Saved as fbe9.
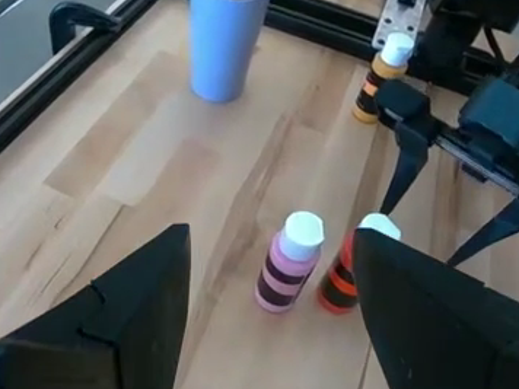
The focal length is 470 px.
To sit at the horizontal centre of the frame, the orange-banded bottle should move left.
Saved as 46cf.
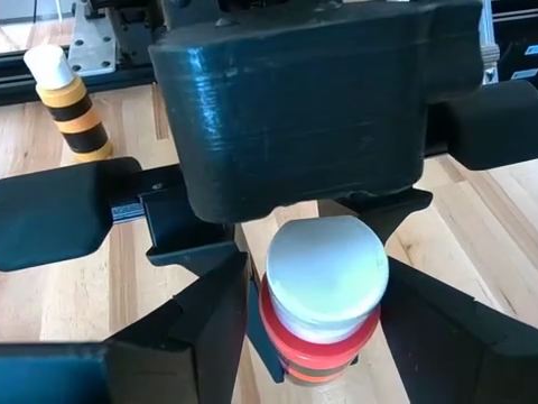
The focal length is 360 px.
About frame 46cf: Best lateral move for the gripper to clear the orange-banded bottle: right.
